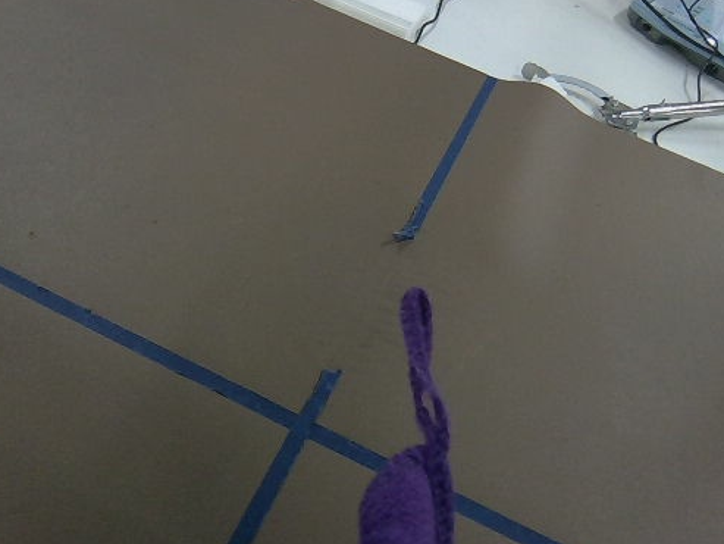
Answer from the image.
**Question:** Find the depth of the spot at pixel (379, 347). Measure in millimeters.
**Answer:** 406mm

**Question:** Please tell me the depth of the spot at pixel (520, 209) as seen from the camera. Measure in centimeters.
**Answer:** 51.4cm

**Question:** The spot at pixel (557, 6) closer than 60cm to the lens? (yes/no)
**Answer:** No

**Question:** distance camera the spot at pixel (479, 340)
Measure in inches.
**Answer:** 16.7in

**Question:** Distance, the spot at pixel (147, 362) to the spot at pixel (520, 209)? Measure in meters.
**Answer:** 0.293m

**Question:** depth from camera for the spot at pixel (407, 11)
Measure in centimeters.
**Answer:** 88.0cm

